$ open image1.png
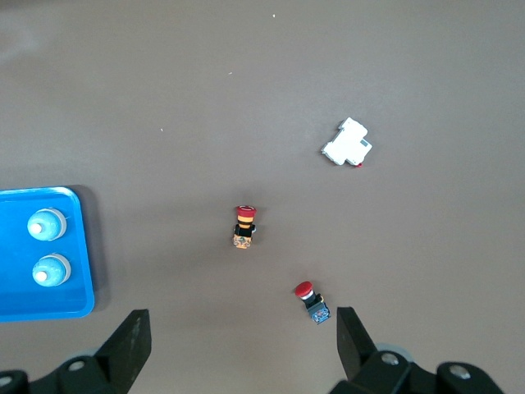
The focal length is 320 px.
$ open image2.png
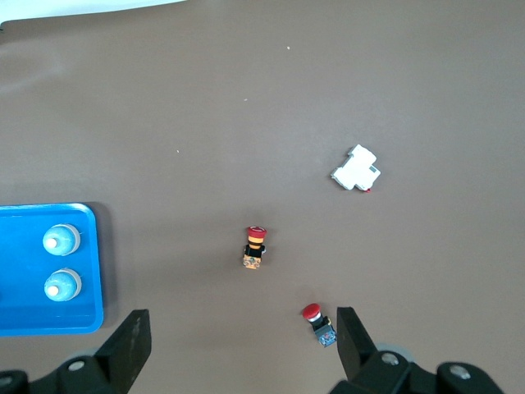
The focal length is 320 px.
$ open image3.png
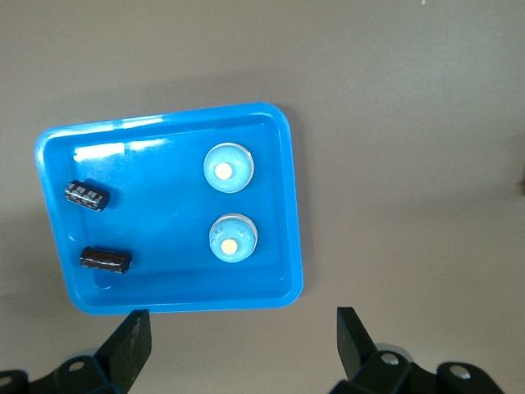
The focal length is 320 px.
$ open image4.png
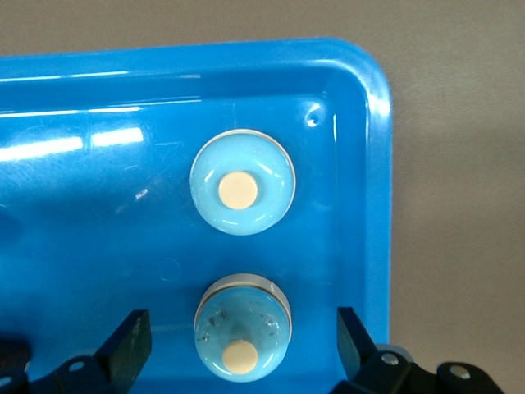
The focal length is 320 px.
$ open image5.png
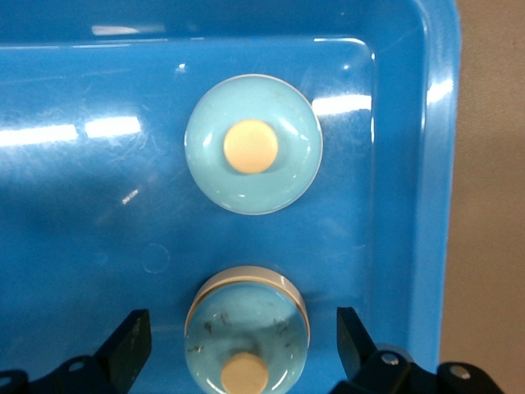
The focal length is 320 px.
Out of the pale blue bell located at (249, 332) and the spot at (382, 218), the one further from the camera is the spot at (382, 218).
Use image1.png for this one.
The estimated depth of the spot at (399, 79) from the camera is 57.5 cm.
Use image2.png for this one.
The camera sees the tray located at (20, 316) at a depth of 65.9 cm.
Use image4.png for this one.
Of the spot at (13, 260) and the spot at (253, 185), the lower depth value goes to the spot at (253, 185).
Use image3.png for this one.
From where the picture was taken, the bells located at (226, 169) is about 37.4 cm away.
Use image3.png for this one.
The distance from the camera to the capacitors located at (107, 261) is 42.5 cm.
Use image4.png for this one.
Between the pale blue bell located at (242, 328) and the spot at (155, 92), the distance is 14.5 cm.
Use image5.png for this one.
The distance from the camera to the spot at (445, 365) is 9.9 cm.
